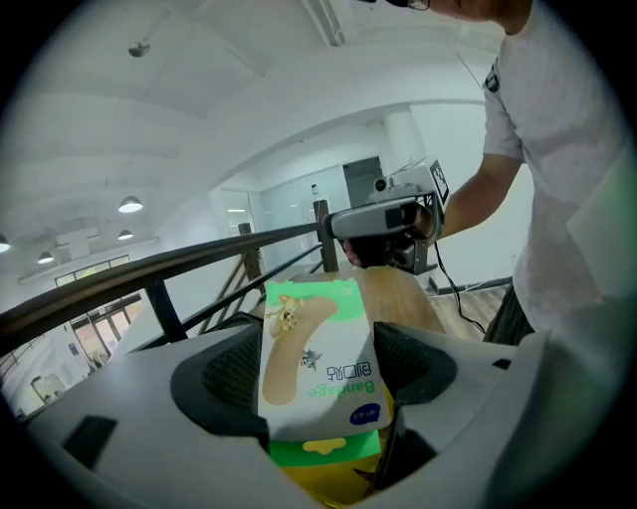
* **point column 256, row 169 camera depth:** 4.95 metres
* **more remote of point column 298, row 187 and point column 210, row 254:** point column 298, row 187
* **camera range to point column 392, row 137:** 2.94 metres
* **point column 393, row 292 camera depth:** 0.46 metres
* **closer to viewer point column 322, row 171 vs point column 384, row 256:** point column 384, row 256
* **est. distance point column 384, row 256 to point column 210, row 254:** 0.52 metres
